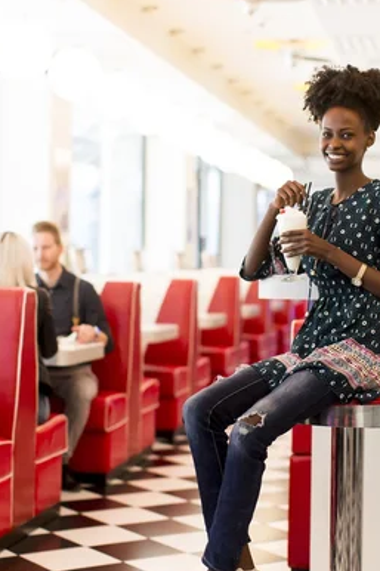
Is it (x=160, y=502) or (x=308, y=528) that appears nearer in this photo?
(x=308, y=528)

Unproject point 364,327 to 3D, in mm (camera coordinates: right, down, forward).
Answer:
(443, 107, 2919)

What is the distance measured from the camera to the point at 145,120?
12.6 meters

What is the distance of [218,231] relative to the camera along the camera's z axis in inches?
804

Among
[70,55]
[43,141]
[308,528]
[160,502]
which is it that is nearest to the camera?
[308,528]

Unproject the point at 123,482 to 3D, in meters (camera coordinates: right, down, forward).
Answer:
(-0.36, 1.07, 6.29)

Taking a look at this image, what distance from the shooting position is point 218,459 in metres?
2.92

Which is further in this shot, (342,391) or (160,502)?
(160,502)

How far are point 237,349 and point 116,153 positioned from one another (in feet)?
15.3

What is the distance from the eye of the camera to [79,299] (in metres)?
6.18

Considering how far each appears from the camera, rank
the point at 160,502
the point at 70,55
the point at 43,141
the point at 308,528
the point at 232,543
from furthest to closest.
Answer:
the point at 43,141, the point at 70,55, the point at 160,502, the point at 308,528, the point at 232,543

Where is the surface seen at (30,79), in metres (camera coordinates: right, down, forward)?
(-1.21, -1.57, 8.72)

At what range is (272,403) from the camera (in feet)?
9.19

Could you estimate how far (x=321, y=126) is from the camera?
310cm

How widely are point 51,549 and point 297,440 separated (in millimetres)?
1144

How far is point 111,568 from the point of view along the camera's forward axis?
448 centimetres

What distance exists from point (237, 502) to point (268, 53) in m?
9.18

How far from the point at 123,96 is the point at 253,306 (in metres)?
2.45

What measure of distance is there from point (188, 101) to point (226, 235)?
8.62 metres

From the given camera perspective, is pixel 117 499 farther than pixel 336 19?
No

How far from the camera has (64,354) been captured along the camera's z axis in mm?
5477

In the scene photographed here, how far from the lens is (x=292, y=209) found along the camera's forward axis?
2.88 meters

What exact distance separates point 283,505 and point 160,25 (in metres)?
5.15
